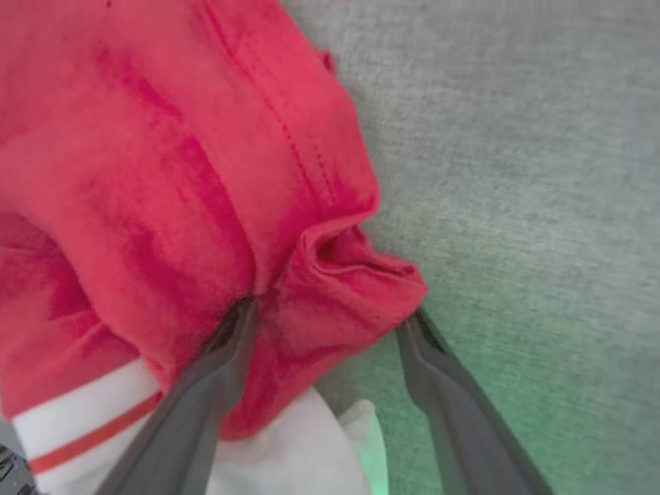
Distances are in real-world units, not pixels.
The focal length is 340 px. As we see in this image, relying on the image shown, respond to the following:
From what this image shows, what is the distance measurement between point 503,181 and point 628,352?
0.182 feet

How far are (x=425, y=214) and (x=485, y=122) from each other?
1.10 inches

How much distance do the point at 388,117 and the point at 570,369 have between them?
85 millimetres

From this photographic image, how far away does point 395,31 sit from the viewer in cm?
9.1

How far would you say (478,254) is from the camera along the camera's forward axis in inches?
3.79

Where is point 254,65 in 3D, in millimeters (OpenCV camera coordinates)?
(-21, -50, 93)

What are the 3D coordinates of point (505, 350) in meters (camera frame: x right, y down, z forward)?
(0.049, 0.029, 0.098)

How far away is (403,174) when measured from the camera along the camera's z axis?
0.319ft

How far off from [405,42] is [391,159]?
0.03m

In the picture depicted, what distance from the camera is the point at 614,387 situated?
92 millimetres

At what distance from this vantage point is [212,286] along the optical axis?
0.322 ft

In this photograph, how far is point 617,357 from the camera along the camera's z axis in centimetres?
9.1

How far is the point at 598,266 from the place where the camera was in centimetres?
8.8

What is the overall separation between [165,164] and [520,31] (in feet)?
0.33

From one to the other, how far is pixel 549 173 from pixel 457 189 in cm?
2.2

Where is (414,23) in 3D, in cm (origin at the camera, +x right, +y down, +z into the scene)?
(2.2, -5.9, 9.0)

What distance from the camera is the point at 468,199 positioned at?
94 millimetres

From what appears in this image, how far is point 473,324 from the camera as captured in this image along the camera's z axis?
0.10 metres
